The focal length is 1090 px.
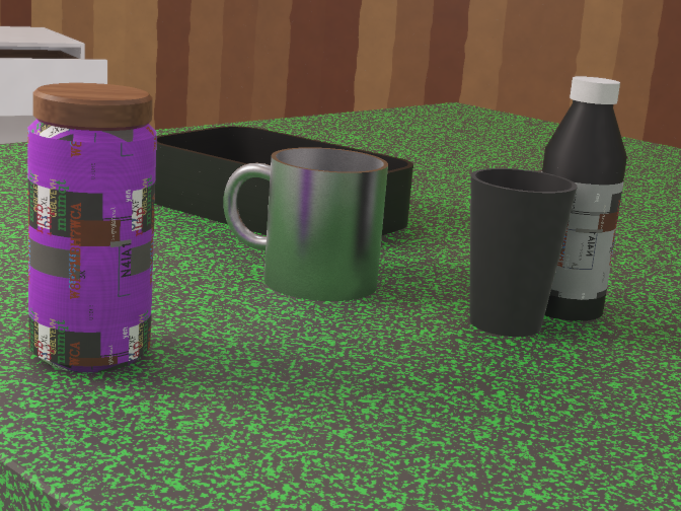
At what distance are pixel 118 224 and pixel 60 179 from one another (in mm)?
36

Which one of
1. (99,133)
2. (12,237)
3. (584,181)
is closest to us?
(99,133)

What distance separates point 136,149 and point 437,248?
35.7cm

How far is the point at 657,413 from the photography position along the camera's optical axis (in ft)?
1.91

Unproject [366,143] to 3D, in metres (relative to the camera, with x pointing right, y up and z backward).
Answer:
(0.030, 0.129, -1.253)

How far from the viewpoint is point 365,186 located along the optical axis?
70.0 cm

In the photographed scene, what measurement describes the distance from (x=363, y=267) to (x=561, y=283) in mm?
130

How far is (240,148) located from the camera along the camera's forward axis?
101.1 centimetres

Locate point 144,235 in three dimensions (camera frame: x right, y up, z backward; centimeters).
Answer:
(-10.2, 1.0, -56.8)

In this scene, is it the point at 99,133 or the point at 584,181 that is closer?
the point at 99,133

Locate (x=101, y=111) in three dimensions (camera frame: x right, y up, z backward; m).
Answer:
(-0.116, 0.070, -0.533)

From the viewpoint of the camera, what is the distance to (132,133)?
0.55 metres

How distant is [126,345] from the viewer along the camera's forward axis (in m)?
0.57

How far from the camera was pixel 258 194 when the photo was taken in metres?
0.85

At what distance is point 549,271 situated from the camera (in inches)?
26.31

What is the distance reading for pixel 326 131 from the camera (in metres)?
1.31

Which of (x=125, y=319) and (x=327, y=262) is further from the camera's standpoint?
(x=327, y=262)

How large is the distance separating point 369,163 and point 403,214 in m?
0.15

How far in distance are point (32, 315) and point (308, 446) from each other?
16.8cm

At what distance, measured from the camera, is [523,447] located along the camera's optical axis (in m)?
0.53

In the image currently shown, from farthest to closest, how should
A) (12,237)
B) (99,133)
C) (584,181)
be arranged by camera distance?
(12,237) > (584,181) > (99,133)

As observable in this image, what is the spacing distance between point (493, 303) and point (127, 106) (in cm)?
26.0
